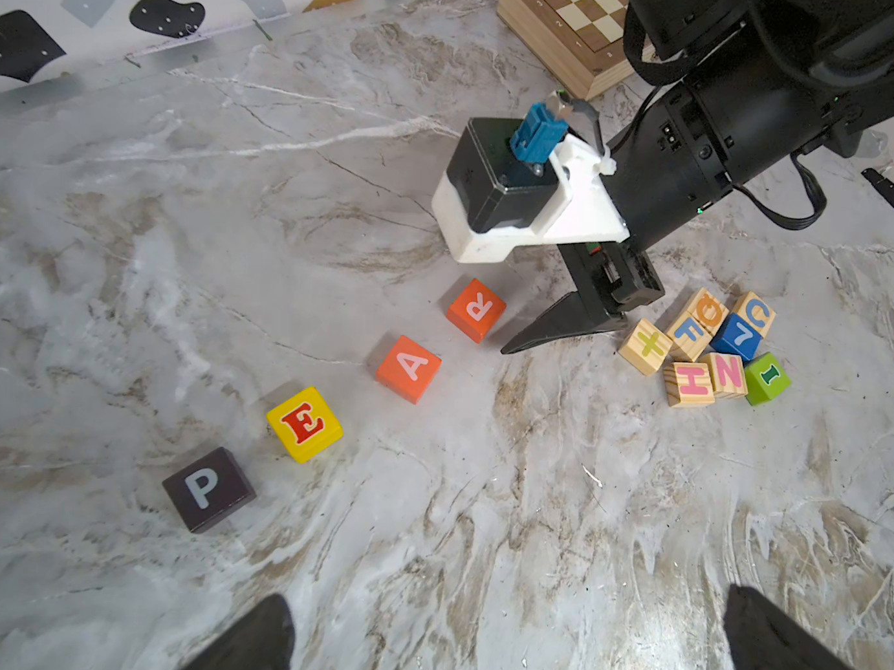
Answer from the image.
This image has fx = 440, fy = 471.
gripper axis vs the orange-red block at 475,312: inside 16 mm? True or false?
False.
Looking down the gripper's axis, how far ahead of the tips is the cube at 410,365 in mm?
Roughly 178 mm ahead of the tips.
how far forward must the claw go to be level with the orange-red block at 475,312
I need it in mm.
About 215 mm, forward only.
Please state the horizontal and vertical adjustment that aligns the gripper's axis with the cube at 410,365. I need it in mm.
Go 63 mm to the left and 33 mm down.
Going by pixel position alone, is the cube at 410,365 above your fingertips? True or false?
True.
